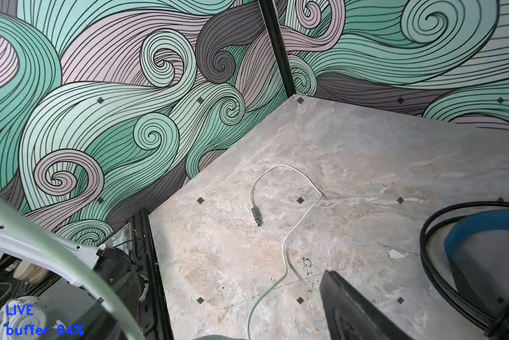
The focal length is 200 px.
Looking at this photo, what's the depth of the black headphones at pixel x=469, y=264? 0.282 meters
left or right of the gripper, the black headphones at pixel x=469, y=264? right
